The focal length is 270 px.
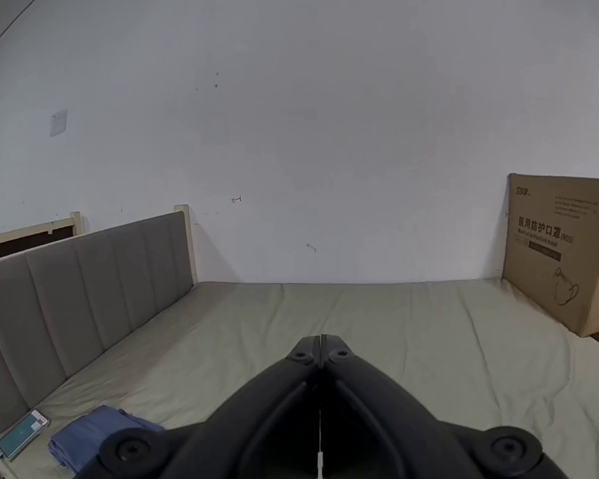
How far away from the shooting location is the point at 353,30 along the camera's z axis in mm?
961

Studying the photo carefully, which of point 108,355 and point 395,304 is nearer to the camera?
point 108,355

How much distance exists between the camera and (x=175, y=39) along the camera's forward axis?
3.562ft

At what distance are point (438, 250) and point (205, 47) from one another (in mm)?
1482

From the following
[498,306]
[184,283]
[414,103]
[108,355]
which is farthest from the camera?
[184,283]

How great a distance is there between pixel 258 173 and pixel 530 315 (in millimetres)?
1233

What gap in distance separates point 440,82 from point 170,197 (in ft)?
4.51

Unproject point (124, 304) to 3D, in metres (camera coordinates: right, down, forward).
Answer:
(-0.596, 0.226, 0.798)

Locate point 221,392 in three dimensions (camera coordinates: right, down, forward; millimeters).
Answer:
(-184, 356, 562)

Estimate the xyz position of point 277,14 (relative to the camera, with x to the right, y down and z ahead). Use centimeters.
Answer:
(-12.4, -104.9, 99.7)

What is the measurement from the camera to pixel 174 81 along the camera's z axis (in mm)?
1138

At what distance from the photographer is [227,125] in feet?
3.79

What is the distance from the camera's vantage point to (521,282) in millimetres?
914

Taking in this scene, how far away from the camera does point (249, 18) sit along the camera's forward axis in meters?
1.02

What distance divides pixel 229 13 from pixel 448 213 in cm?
142.8

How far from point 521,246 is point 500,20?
43.44 inches

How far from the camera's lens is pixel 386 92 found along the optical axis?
1.01m

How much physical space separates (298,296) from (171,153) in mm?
911

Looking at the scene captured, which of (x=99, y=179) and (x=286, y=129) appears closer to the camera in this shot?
(x=286, y=129)

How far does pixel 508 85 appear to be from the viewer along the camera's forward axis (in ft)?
2.87

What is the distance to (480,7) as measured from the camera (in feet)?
2.58

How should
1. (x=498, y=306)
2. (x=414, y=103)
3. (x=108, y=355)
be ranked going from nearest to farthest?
1. (x=108, y=355)
2. (x=498, y=306)
3. (x=414, y=103)
